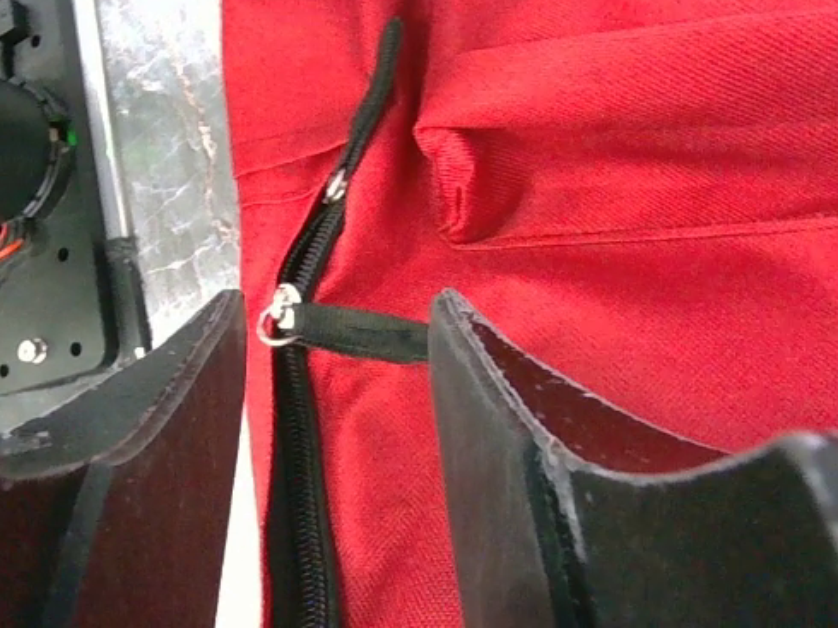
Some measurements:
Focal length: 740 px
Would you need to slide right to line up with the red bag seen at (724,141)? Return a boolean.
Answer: True
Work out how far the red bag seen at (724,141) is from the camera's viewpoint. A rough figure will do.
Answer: Estimated at 6 in.
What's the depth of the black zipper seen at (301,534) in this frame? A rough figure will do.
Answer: I'd estimate 7 in.
